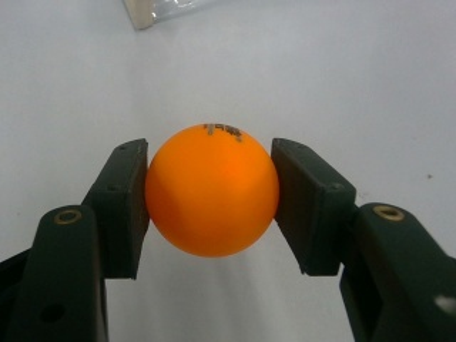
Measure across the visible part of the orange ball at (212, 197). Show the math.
Physical span ≈ 4.1 cm
Opposite edges: (212, 127), (212, 257)
Span in pixels = 257 - 127 = 130 px
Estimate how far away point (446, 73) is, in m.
0.166
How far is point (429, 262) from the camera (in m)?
0.057
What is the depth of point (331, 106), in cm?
16.7
